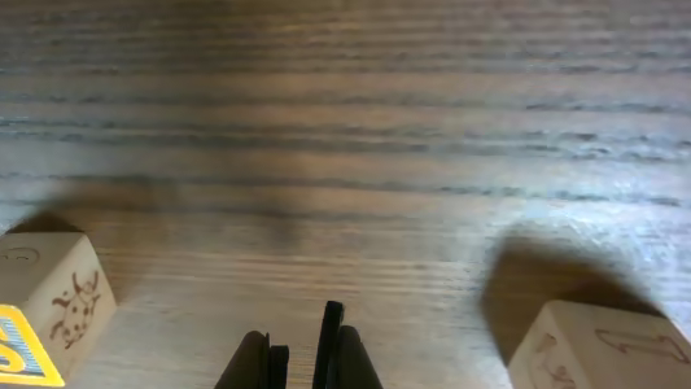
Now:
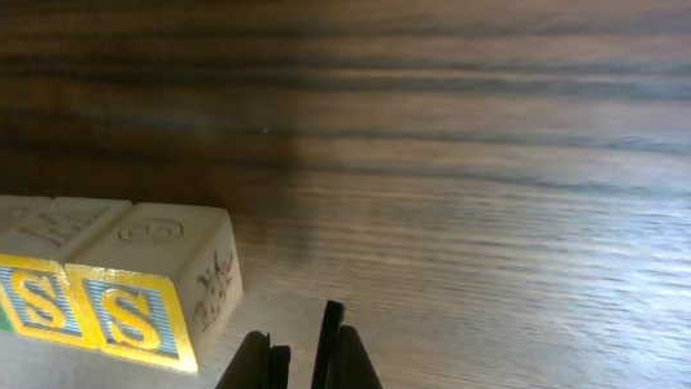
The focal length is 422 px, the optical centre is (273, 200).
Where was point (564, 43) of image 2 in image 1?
[271, 109]
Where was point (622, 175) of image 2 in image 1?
[336, 206]
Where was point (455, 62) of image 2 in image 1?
[198, 122]
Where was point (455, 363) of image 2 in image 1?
hidden
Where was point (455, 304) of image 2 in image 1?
[248, 310]
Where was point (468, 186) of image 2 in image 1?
[232, 217]
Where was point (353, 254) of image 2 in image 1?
[160, 275]
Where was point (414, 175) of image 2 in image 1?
[190, 210]
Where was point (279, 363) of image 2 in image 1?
on the gripper
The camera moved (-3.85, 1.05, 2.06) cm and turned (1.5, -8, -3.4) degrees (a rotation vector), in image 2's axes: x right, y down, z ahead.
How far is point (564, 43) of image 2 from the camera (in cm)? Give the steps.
Match in image 1: (271, 109)
Lens distortion: small
Without the rotation = (271, 109) rotated by (-1.5, 8, 3.4) degrees = (335, 121)
Parallax in x = 335 − 564 = -229 px
Pixels from centre = 335 − 273 = 62 px
Depth = (focal length × move right − pixels from centre × move ahead) ÷ parallax = (422 × (-3.85) − 62 × 2.06) ÷ (-229) = (-1624.7 − 127.72) ÷ (-229) = -1752.42 ÷ (-229) = 7.7 cm
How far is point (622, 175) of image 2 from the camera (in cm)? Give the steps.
Match in image 1: (336, 206)
Lens distortion: small
Without the rotation = (336, 206) rotated by (-1.5, 8, 3.4) degrees = (397, 223)
Parallax in x = 397 − 622 = -225 px
Pixels from centre = 397 − 273 = 124 px
Depth = (focal length × move right − pixels from centre × move ahead) ÷ parallax = (422 × (-3.85) − 124 × 2.06) ÷ (-225) = (-1624.7 − 255.44) ÷ (-225) = -1880.14 ÷ (-225) = 8.4 cm
